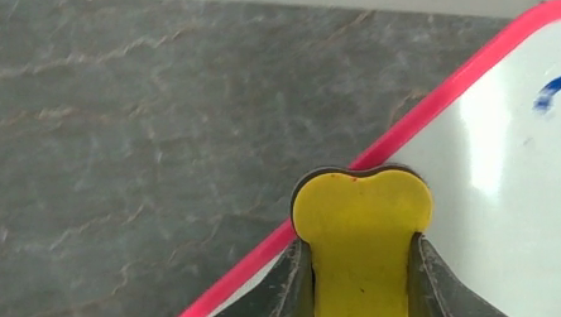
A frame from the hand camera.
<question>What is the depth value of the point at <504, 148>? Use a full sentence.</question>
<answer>By my estimate, the point at <504, 148> is 13.4 centimeters from the camera.</answer>
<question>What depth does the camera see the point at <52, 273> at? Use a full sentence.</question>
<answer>In camera coordinates, the point at <52, 273> has a depth of 27.1 centimeters.</answer>
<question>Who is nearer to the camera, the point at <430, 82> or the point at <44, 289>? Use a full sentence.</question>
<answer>Measured from the camera, the closer of the point at <430, 82> and the point at <44, 289> is the point at <44, 289>.</answer>
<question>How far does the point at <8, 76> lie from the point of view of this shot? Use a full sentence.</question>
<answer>The distance from the camera to the point at <8, 76> comes out to 28.6 centimeters.</answer>
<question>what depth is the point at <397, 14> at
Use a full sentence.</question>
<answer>Looking through the camera, the point at <397, 14> is about 36.7 centimeters away.</answer>
